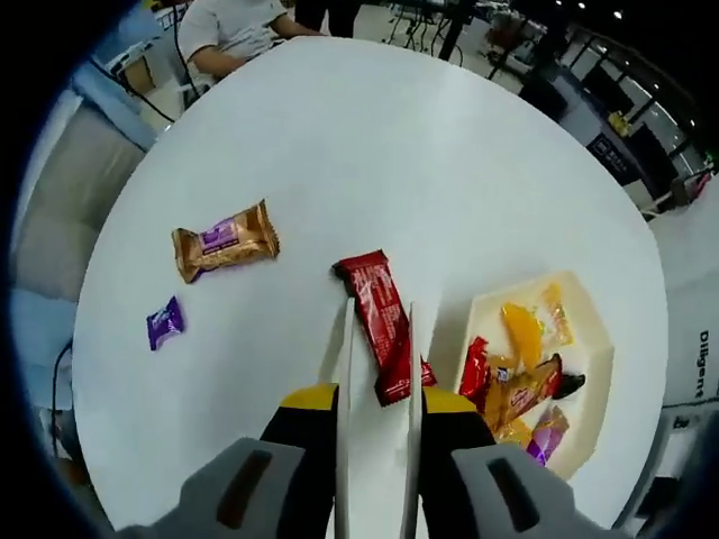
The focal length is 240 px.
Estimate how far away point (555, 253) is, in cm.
19.3
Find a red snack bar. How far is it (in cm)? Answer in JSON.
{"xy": [365, 275], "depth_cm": 14.3}
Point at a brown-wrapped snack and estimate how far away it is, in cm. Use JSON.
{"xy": [243, 238], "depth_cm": 13.3}
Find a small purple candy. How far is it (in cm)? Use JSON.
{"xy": [171, 314], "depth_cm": 12.1}
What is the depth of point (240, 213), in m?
0.135
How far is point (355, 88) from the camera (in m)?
0.220
